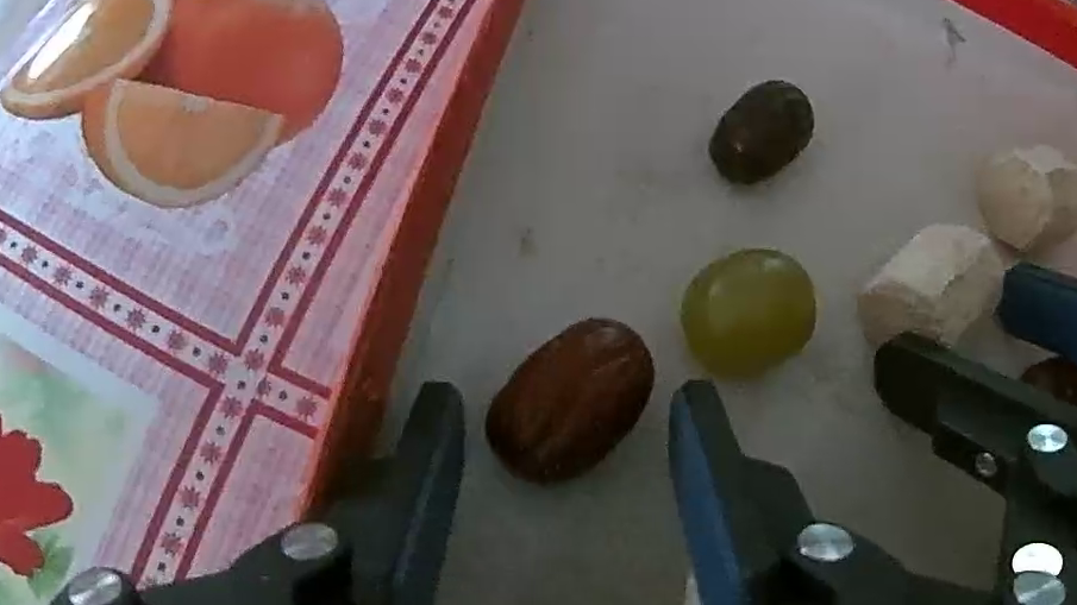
A person facing the same way as the camera: which side of the brown date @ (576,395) is the green fruit @ (749,309) on for them, right or left? Answer in JSON.
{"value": "right"}
After a vertical flip (top swapped with bottom), which half of the image would the green fruit @ (749,309) be in, right or left? Answer in JSON.
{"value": "right"}
